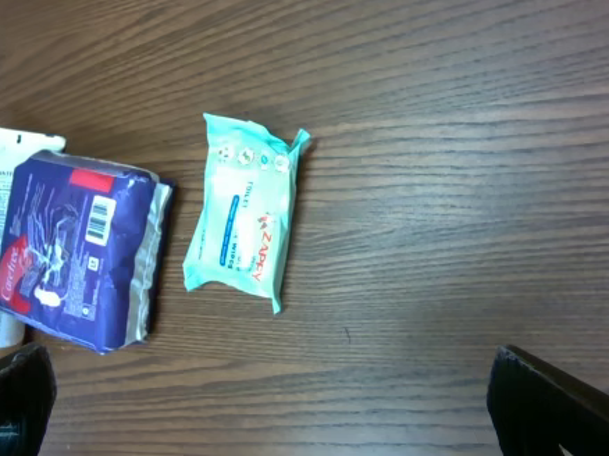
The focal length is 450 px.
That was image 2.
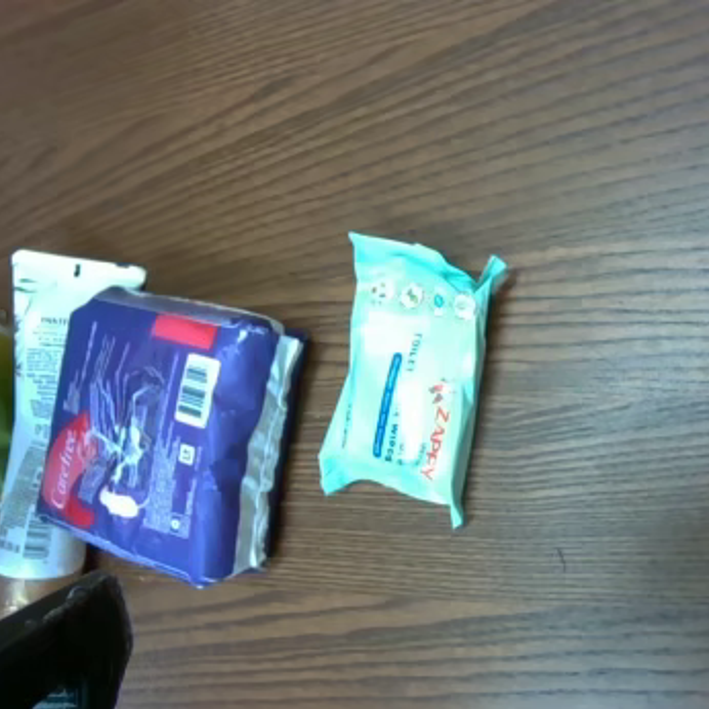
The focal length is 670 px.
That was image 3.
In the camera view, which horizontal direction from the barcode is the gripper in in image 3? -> right
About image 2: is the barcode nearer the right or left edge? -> left
